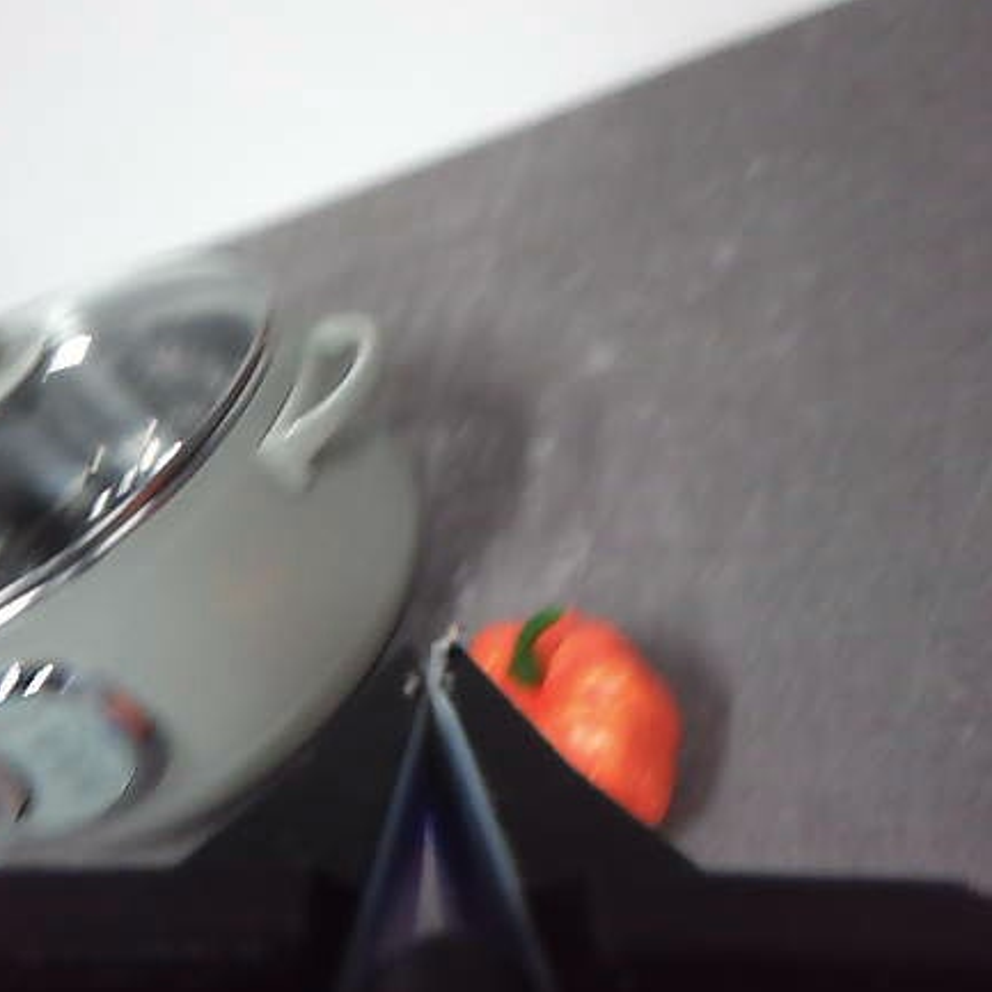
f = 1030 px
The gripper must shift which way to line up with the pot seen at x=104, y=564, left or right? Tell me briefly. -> The pot seen at x=104, y=564 lies to the gripper's left.
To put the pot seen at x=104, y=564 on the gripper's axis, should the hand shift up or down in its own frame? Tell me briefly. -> Move the gripper down.
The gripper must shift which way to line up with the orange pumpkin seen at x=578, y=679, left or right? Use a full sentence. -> The orange pumpkin seen at x=578, y=679 lies to the gripper's right.
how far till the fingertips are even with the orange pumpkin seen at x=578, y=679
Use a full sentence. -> The along-axis distance from the fingertips to the orange pumpkin seen at x=578, y=679 works out to 15.3 centimeters.
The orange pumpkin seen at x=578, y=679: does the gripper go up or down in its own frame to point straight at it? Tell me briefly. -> It's down.
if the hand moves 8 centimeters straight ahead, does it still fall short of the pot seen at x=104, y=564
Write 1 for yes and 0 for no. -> 1
